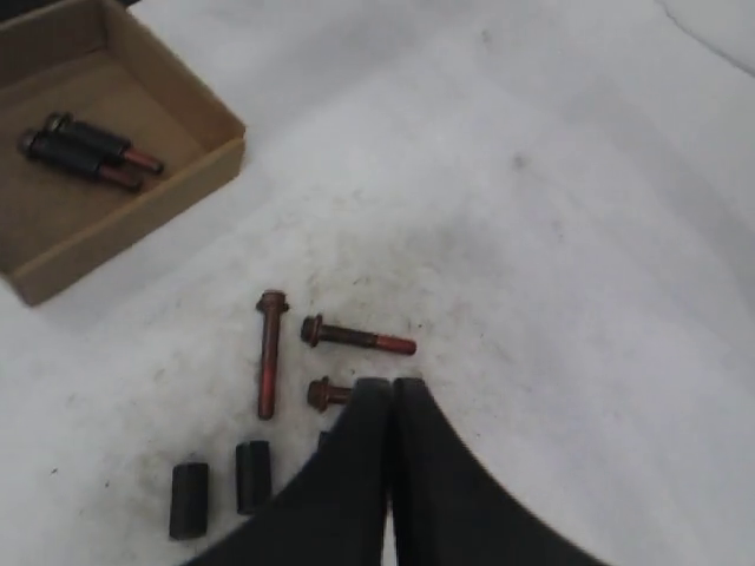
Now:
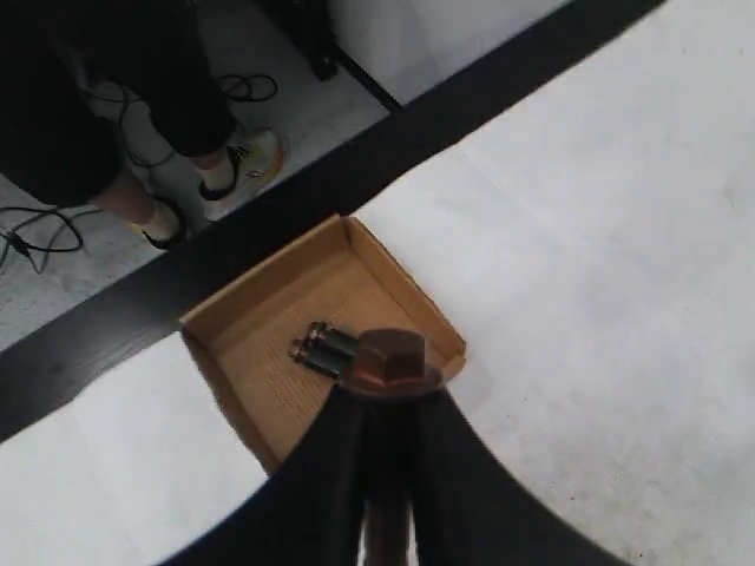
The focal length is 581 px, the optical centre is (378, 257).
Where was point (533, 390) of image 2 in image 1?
[316, 190]
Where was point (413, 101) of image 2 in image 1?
out of view
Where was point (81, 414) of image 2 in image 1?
out of view
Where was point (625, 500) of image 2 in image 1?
[407, 281]
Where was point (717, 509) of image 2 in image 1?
[487, 283]
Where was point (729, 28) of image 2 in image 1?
out of view
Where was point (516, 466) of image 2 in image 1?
[299, 258]
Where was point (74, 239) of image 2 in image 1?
out of view
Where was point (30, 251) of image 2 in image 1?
out of view
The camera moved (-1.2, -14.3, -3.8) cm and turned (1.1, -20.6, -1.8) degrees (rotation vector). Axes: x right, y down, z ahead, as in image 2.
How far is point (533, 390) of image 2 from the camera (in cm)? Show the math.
In image 1: (316, 190)
Lens distortion: small
Without the rotation = (316, 190) rotated by (-1.1, 20.6, 1.8) degrees = (530, 201)
Shift in y = 201 - 390 = -189 px
Pixels from centre = 201 - 257 = -56 px
Depth = (focal length * move down - pixels from centre * move ahead) / shift = (581 * (-14.3) - (-56) * (-3.8)) / (-189) = (-8308.3 - 212.8) / (-189) = -8521.1 / (-189) = 45.1 cm
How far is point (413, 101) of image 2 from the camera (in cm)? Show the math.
In image 1: out of view, so can't triangulate
Estimated depth ≈ 59.7 cm
